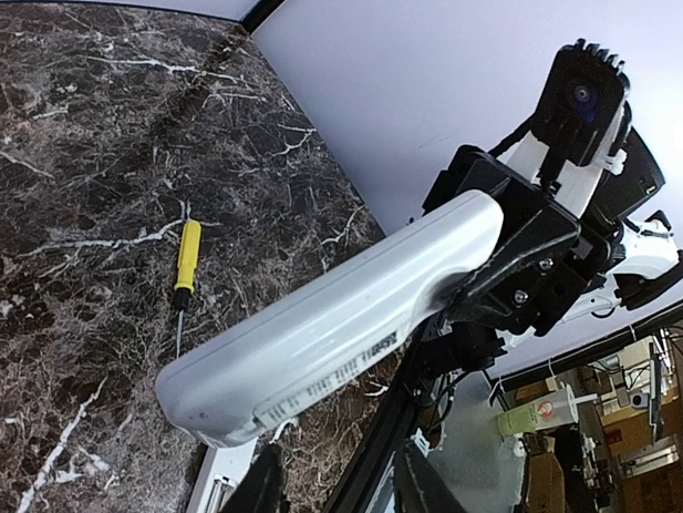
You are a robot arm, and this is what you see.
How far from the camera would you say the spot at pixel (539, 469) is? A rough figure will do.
181 cm
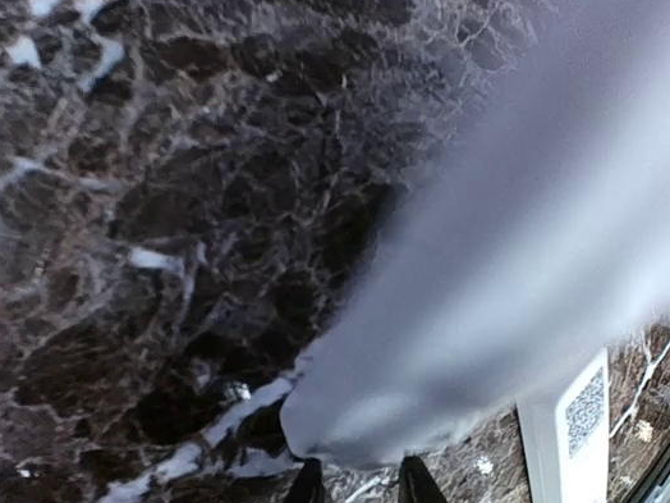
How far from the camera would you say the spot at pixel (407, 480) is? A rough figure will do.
8 cm
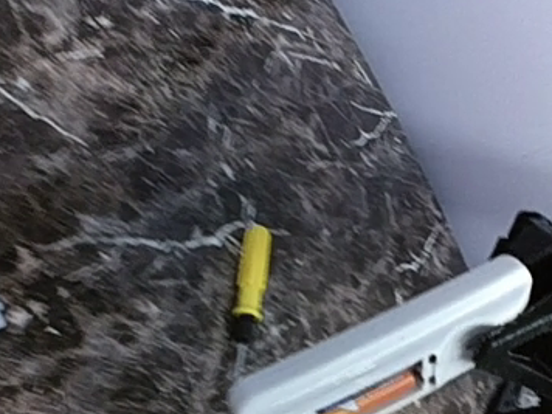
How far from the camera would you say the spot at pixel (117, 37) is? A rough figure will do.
41 cm
